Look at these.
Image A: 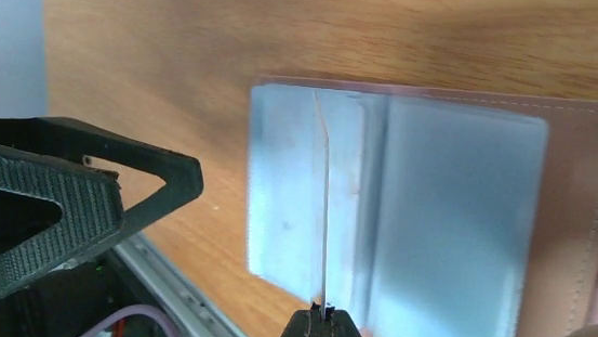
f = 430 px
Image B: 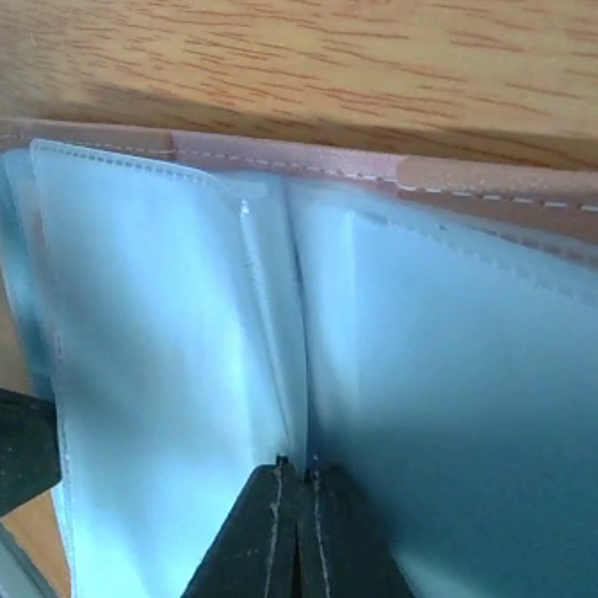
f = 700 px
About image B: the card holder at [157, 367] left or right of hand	left
